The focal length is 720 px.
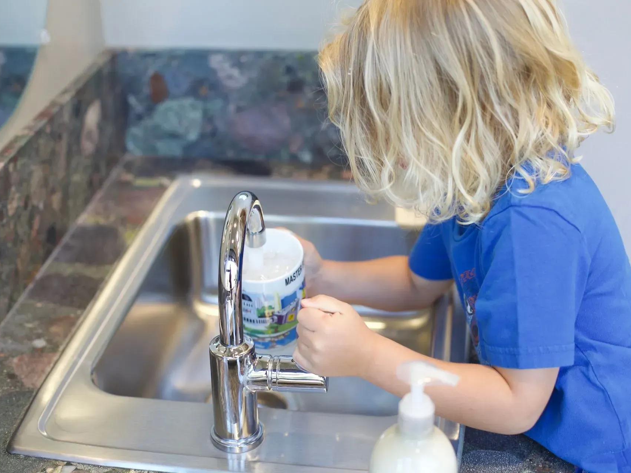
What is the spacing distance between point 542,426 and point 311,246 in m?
0.42

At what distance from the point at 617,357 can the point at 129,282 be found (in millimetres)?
658

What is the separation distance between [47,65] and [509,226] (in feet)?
2.62

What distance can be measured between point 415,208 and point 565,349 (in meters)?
0.24

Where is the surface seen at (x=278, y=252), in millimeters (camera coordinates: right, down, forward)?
(-53, 24, 1034)

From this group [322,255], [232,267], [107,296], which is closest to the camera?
[232,267]

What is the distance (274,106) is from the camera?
130 centimetres

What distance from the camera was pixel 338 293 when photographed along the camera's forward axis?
1115 mm

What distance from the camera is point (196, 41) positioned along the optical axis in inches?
51.3

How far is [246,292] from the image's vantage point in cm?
97

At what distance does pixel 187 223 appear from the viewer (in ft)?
3.94

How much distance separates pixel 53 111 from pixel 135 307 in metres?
0.34

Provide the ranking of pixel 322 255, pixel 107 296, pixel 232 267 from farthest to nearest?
pixel 322 255 → pixel 107 296 → pixel 232 267

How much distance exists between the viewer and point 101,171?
1297 mm

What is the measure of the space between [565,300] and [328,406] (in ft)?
1.45

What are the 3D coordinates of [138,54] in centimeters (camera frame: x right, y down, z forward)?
(-32, -33, 130)

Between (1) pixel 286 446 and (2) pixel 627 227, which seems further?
(2) pixel 627 227

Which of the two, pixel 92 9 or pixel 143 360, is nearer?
pixel 143 360

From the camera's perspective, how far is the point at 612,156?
1126 mm

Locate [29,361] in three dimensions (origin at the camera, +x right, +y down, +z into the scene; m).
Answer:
(-0.36, 0.16, 0.91)

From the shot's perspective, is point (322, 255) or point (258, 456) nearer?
point (258, 456)

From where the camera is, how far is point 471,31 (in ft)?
2.29

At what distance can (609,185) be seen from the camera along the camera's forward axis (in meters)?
1.15
